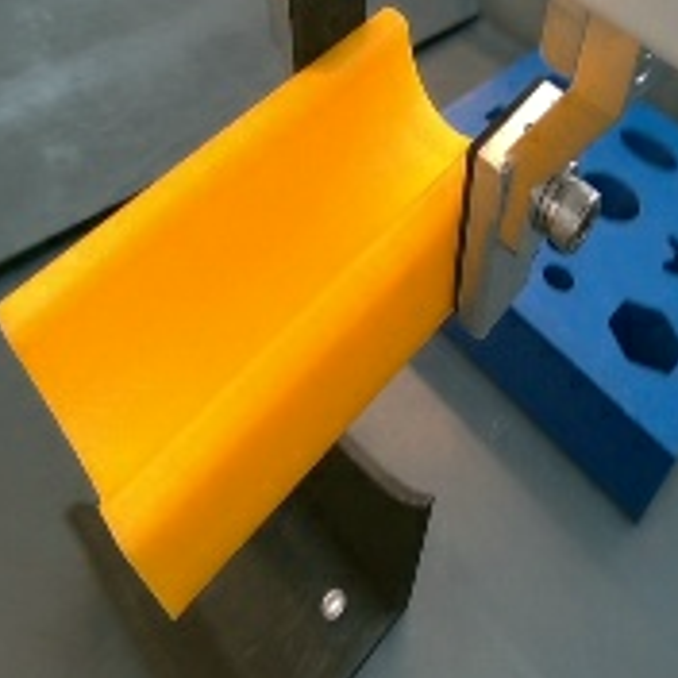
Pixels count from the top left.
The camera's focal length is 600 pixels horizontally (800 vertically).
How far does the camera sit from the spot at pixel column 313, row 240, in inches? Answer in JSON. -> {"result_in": 5.3}
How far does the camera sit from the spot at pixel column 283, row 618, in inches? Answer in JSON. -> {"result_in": 11.1}
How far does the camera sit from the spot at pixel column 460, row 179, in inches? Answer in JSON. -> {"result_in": 5.4}
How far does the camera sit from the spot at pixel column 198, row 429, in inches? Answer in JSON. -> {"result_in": 4.5}
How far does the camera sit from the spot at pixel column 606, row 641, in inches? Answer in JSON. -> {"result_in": 11.4}
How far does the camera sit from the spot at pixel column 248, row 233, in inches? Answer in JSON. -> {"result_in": 5.1}
